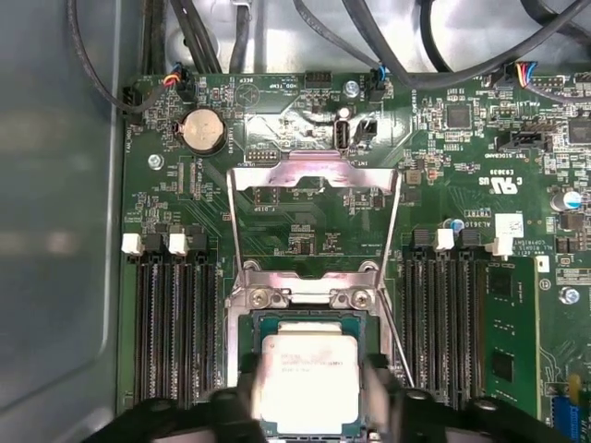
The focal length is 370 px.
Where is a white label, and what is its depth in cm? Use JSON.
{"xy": [508, 223], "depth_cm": 17.2}
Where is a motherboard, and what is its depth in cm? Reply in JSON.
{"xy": [294, 202], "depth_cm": 17.5}
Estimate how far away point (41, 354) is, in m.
0.126
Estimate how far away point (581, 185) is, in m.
0.172
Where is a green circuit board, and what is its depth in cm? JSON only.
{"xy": [446, 138], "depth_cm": 17.5}
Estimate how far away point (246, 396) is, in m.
0.110
